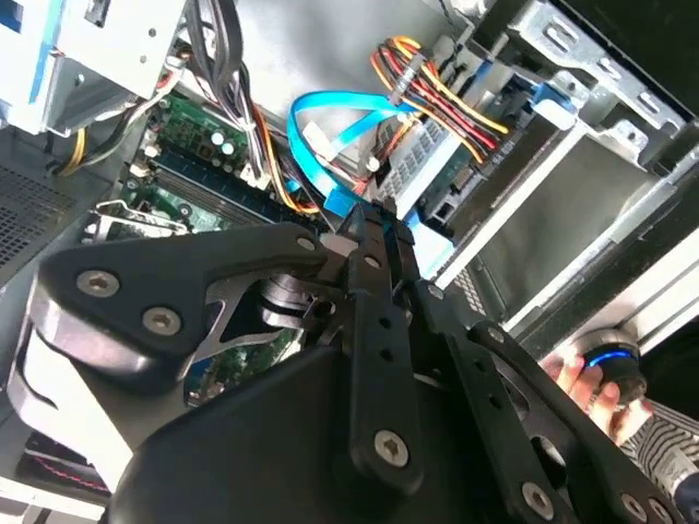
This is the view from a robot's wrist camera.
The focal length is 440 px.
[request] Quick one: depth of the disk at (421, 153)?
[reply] About 219 millimeters.
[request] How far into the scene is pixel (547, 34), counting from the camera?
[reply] About 147 millimeters.
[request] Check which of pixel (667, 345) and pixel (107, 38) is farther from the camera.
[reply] Pixel (667, 345).
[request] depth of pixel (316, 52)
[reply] About 302 millimeters.
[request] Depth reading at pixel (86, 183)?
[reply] About 326 millimeters.
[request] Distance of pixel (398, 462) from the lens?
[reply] About 62 millimeters.
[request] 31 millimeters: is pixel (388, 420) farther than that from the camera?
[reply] Yes.
